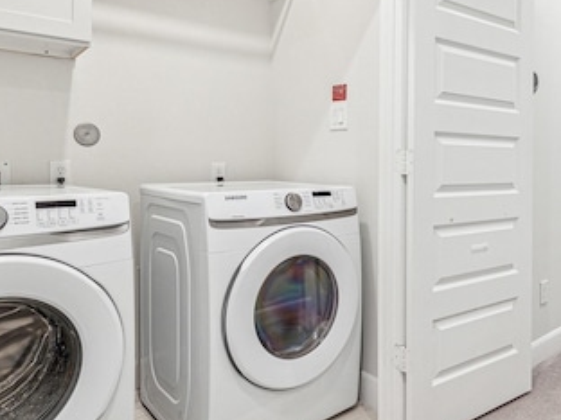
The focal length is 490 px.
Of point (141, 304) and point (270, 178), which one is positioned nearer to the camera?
point (141, 304)

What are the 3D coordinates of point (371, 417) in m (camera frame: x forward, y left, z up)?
(2.06, -0.38, -0.83)

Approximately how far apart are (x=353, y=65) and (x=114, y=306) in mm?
1303

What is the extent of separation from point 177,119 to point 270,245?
3.33 feet

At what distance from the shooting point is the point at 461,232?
73.2 inches

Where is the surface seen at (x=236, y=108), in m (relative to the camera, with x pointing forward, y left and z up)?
(2.58, 0.22, 0.54)

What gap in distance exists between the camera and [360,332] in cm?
208

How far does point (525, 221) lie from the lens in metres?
2.07

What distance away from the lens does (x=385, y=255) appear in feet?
6.07

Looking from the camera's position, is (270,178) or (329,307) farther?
(270,178)

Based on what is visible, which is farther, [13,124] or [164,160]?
[164,160]

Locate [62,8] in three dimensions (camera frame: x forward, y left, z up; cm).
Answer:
(172, 73, 70)

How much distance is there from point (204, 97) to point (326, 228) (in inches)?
41.0

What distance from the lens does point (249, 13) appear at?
8.41ft

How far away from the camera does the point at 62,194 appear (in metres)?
1.45

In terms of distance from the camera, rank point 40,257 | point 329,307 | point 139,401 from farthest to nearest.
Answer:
point 139,401
point 329,307
point 40,257

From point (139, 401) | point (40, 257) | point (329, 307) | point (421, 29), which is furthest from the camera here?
point (139, 401)

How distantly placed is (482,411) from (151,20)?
7.39 ft

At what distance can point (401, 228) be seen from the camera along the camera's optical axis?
179 centimetres

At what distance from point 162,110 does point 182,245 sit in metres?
0.87

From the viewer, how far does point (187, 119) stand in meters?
2.47

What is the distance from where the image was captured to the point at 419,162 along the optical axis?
1715mm

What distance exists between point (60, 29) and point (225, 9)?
0.98m
